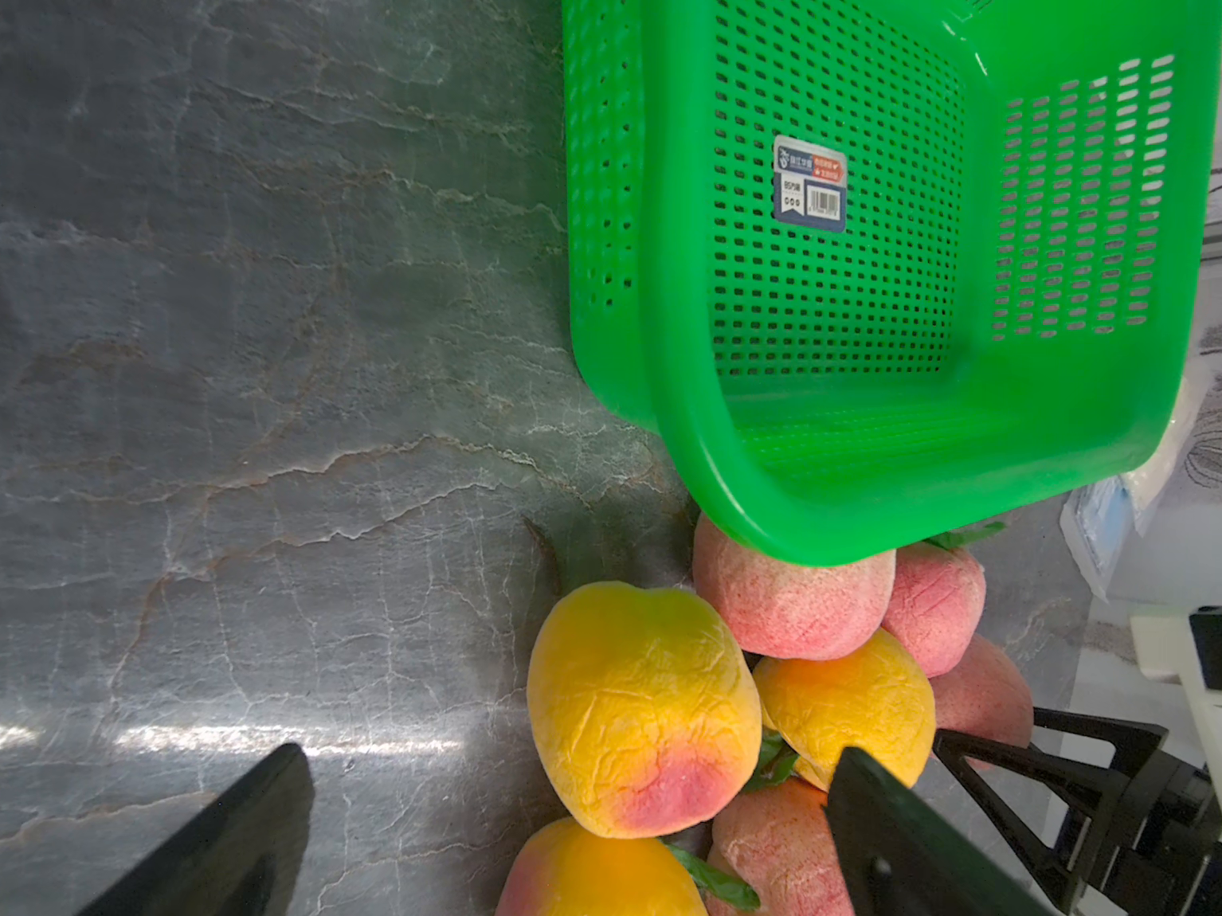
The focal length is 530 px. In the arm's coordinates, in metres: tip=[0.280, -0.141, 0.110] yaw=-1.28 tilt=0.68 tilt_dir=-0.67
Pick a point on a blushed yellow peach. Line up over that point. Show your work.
Blushed yellow peach: pixel (646, 704)
Where the gripper would land: (394, 608)
Offset right in the image: about 0.053 m
Offset up in the image: about -0.019 m
Image right, in the arm's axes = (cos(yaw), sin(yaw)) = (cos(-1.28), sin(-1.28)) = (0.287, -0.958)
Image up, in the arm's axes = (-sin(yaw), cos(yaw)) = (0.958, 0.287)
Move = offset right * image right + offset up * image up = 0.053 * (0.287, -0.958) + (-0.019) * (0.958, 0.287) = (-0.003, -0.056) m
Goal = tip + move = (0.280, -0.141) + (-0.003, -0.056) = (0.277, -0.197) m
Distance to move = sqrt((-0.003)^2 + (-0.056)^2) = 0.056 m
Lined up to begin with (within 0.02 m)? 0.056 >= 0.02, so no
